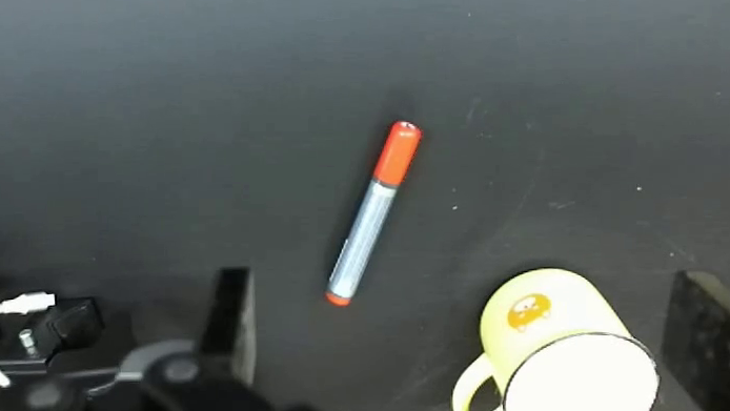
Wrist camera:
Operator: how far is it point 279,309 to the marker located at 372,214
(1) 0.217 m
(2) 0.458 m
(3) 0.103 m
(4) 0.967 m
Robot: 3
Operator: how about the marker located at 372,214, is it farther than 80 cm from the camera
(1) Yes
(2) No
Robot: 2
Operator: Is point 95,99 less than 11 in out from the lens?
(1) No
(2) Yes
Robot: 1
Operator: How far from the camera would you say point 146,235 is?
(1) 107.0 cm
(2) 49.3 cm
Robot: 2
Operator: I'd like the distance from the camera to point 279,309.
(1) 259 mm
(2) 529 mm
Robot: 2
